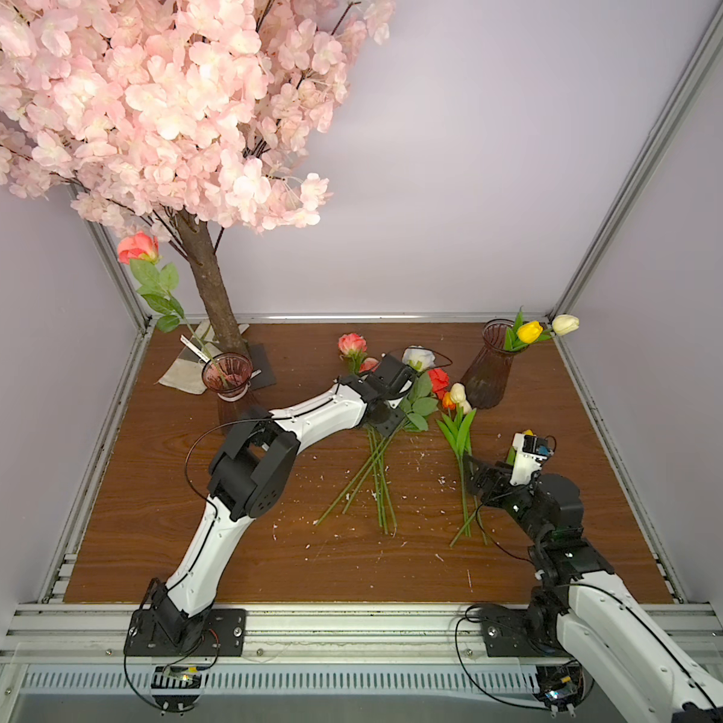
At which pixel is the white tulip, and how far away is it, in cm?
(564, 324), 82.1 cm
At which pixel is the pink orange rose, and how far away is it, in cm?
(156, 282), 78.7 cm
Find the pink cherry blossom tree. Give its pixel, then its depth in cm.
(190, 152), 52.5 cm
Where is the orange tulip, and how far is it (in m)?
(447, 400), 1.016 m
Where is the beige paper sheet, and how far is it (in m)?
(182, 372), 1.120 m
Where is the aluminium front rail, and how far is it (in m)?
(417, 634), 0.760 m
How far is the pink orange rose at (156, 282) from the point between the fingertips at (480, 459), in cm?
69.9
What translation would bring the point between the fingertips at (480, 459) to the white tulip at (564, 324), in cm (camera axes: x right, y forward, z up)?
14.4, -3.7, 26.2
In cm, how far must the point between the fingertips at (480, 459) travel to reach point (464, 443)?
9.7
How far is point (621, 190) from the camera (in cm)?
95.5
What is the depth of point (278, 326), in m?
1.24
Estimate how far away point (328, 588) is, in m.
0.81
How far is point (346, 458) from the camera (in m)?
0.96
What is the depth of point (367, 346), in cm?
113.4
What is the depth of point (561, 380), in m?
1.11
